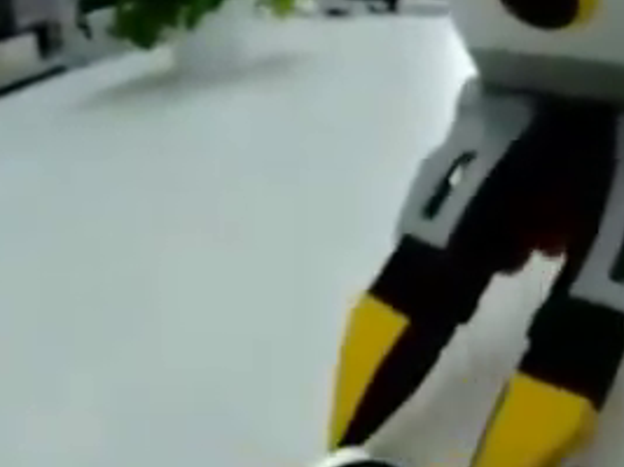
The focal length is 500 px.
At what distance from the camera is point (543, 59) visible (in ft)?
0.395

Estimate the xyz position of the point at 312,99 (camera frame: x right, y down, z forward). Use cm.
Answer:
(-0.1, -15.8, 57.1)

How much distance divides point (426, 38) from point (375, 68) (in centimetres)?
41.2

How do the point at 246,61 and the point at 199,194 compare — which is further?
the point at 246,61

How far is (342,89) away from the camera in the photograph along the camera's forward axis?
608 mm

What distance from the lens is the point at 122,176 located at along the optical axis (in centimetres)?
39.9

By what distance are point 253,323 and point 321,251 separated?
6.7 cm

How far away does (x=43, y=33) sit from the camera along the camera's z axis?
2431 mm

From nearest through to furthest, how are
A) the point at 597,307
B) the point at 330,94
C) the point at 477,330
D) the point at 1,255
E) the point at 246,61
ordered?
the point at 597,307
the point at 477,330
the point at 1,255
the point at 330,94
the point at 246,61

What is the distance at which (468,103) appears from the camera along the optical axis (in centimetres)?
15.9

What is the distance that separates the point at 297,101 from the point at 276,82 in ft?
0.392

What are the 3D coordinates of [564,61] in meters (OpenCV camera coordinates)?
(0.067, -0.047, 0.116)

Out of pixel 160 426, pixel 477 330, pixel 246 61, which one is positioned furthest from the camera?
pixel 246 61

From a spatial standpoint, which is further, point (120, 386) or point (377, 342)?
point (120, 386)

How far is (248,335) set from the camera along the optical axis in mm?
214

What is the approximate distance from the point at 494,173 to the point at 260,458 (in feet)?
0.395

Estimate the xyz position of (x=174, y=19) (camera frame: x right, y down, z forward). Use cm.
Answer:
(-21.4, -32.5, 69.2)

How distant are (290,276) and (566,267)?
0.156 m

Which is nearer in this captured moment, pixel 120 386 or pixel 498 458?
pixel 498 458

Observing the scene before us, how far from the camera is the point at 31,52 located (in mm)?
2156

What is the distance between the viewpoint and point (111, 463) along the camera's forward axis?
155 mm

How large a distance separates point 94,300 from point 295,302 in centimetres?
10.8

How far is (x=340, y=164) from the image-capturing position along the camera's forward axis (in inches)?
14.98
